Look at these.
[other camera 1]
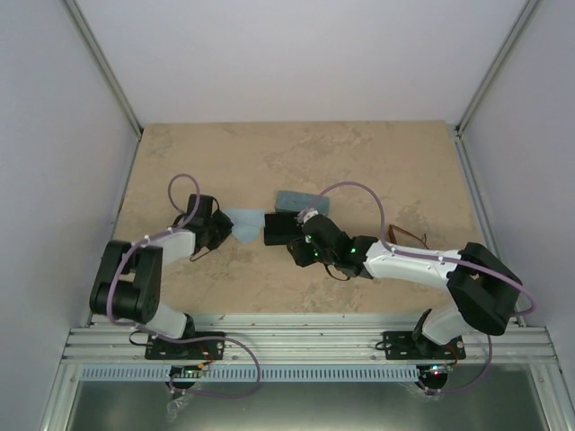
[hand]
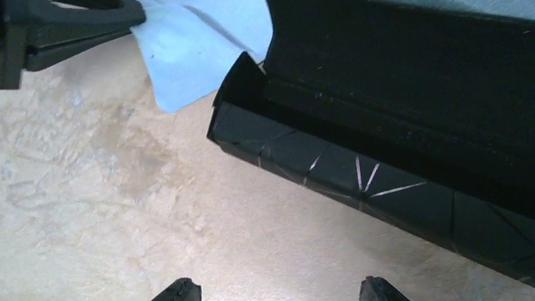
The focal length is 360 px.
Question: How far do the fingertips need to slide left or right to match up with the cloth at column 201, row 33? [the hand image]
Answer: Approximately 5.4 cm to the left.

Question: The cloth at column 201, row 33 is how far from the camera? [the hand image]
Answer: 23.2 cm, roughly.

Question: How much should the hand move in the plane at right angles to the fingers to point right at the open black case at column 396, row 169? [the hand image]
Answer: Translate 4.6 cm to the right and 1.2 cm up.

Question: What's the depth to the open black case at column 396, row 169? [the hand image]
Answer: The open black case at column 396, row 169 sits about 14.3 cm away.

